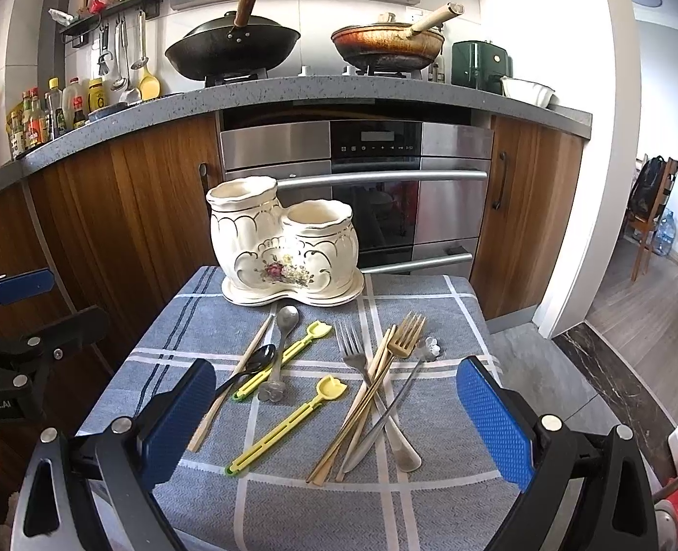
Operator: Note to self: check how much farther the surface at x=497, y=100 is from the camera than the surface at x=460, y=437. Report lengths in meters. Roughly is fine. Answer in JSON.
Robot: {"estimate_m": 0.29}
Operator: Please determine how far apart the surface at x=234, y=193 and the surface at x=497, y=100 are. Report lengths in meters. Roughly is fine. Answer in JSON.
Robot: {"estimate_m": 0.58}
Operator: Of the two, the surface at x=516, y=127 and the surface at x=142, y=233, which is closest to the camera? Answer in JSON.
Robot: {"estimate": "surface at x=142, y=233"}
